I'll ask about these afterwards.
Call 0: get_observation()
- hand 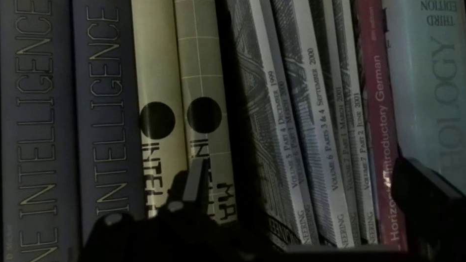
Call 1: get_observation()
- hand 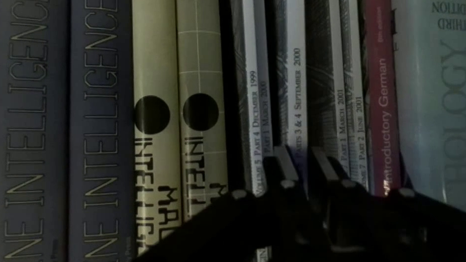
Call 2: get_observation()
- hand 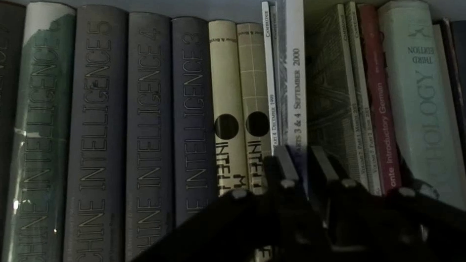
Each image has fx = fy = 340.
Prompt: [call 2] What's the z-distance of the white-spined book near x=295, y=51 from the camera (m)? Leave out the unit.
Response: 0.158

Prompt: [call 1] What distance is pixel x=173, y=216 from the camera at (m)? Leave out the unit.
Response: 0.205

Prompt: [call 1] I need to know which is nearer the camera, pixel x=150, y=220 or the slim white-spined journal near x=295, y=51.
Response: slim white-spined journal near x=295, y=51

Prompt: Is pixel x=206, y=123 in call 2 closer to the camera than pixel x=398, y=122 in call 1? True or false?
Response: false

